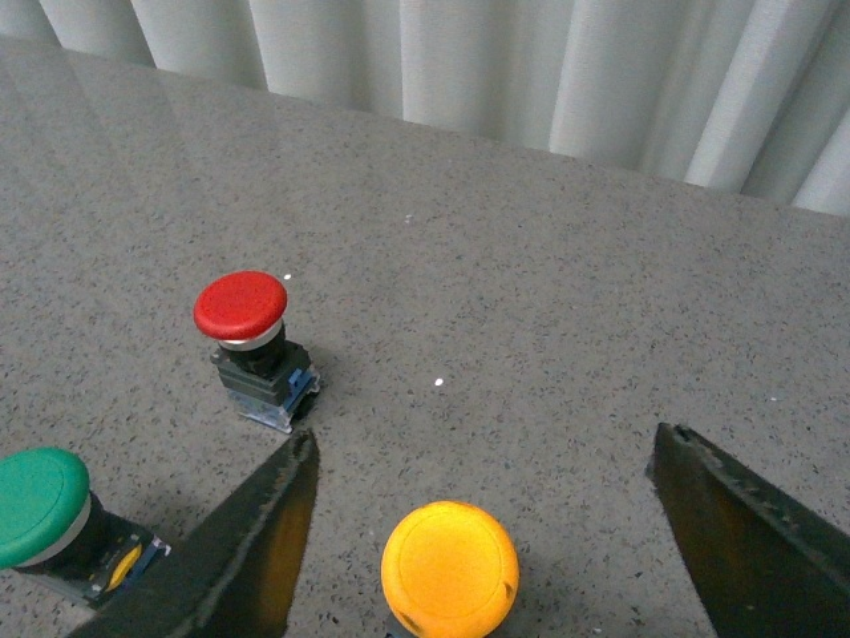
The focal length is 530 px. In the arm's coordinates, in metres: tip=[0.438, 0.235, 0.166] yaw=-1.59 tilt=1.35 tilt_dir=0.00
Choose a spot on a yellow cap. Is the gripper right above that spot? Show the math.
Yellow cap: at (449, 570)
Going straight down, the gripper lands at: (461, 579)
Offset right in the picture ≈ -0.003 m
Offset up in the picture ≈ 0.002 m
Picture right, in the arm's axes = (cos(yaw), sin(yaw)) = (cos(-1.59), sin(-1.59)) = (-0.019, -1.000)
Picture up, in the arm's axes = (-sin(yaw), cos(yaw)) = (1.000, -0.019)
Move = offset right × picture right + offset up × picture up = -0.003 × (-0.019, -1.000) + 0.002 × (1.000, -0.019) = (0.002, 0.003) m
New position = tip + move = (0.438, 0.235) + (0.002, 0.003) = (0.440, 0.238) m
Distance to move = √(0.002² + 0.003²) = 0.004 m
Lined up (within 0.02 m)? 0.004 < 0.02, so yes
